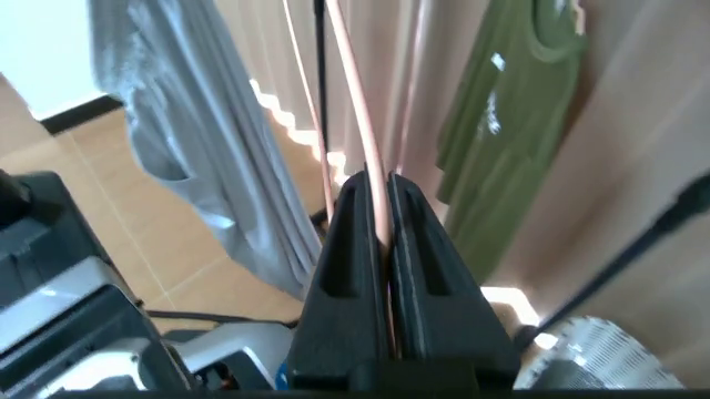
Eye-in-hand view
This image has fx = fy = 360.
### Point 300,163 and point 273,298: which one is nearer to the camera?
I'd say point 273,298.

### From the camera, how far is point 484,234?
Somewhere near 47 centimetres.

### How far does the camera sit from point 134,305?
Approximately 42 centimetres.

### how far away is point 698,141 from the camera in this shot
Somewhere near 50 centimetres.

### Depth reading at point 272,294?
Depth: 115 centimetres.

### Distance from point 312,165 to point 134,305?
Around 104 centimetres, point to point.

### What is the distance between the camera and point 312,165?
Point 312,165 sits about 142 centimetres away.

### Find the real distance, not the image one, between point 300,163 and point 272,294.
roughly 53 centimetres

